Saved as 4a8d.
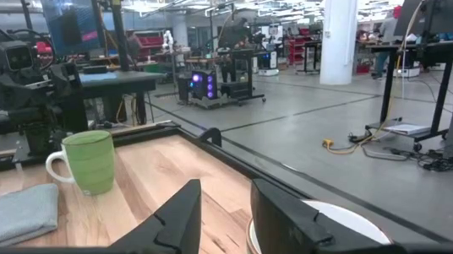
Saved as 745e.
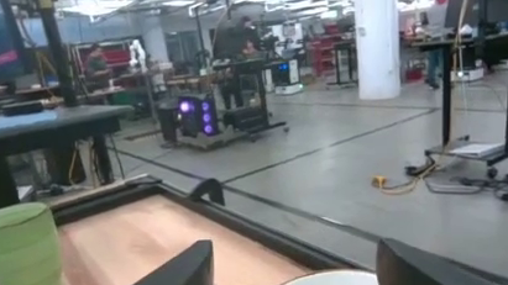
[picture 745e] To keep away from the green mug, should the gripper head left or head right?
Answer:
right
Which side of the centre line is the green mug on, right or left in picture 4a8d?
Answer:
left
